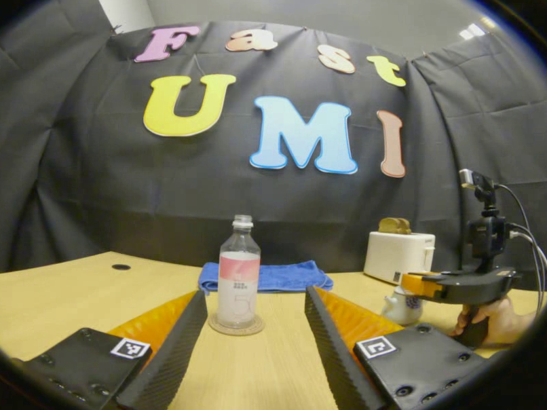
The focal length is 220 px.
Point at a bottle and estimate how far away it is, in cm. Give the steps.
Location: (240, 250)
Endpoints: (219, 270), (259, 273)
Size in the image = √((259 − 219)² + (273 − 270)²) = 40 px
Physical size ≈ 5.8 cm
Distance = focal length × physical size / size in the image = 220 × 5.8 / 40 = 31.9 cm
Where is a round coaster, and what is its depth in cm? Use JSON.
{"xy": [216, 325], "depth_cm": 29.7}
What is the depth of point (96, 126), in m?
0.638
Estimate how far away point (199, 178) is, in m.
0.655
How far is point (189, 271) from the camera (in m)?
0.594
